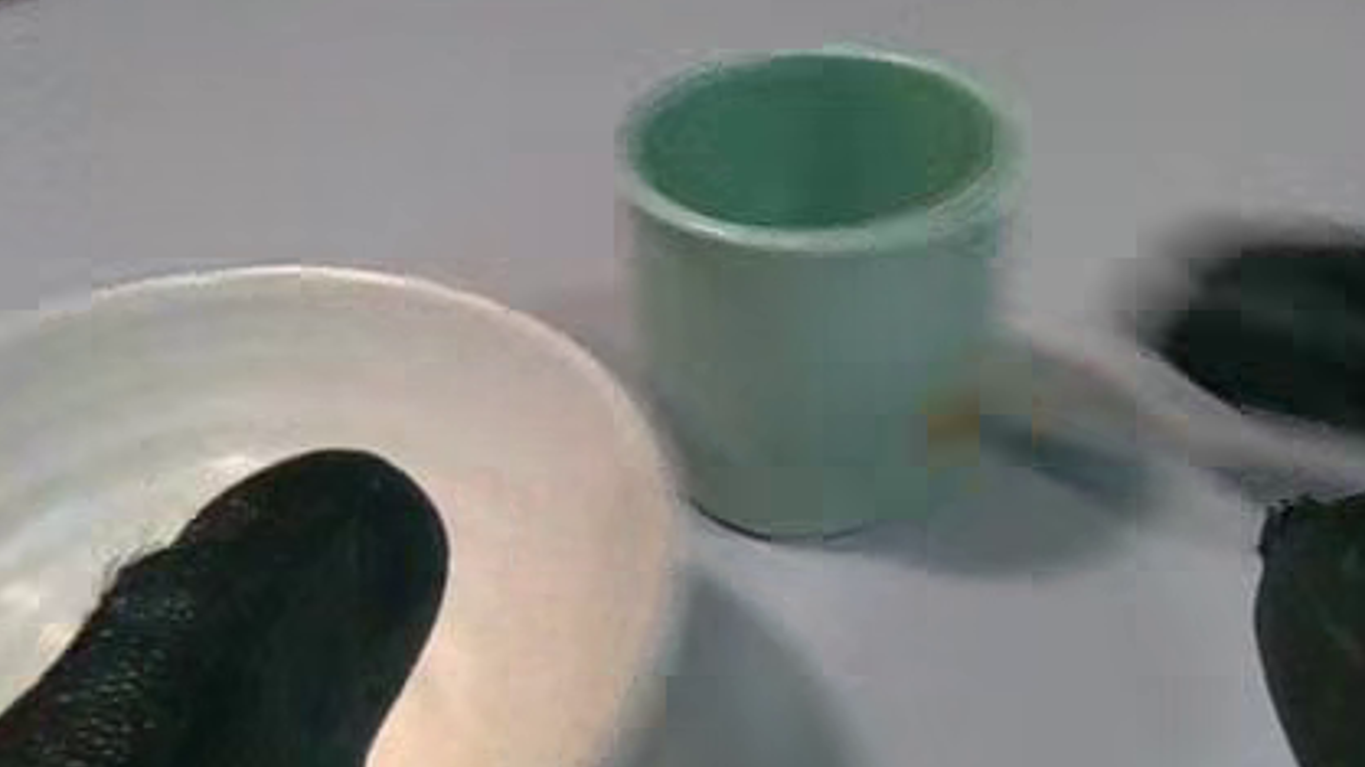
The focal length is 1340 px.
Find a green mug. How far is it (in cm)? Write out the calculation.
Location: (818, 200)
Opposite edges: (810, 54), (851, 526)
Apparent size = √((851 - 810)² + (526 - 54)²) = 474 px
Actual size ≈ 10.2 cm
Distance from the camera = focal length × actual size / apparent size = 1340 × 10.2 / 474 = 28.8 cm
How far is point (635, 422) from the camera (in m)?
0.22
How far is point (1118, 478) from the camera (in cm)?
28.8
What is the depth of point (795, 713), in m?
0.24
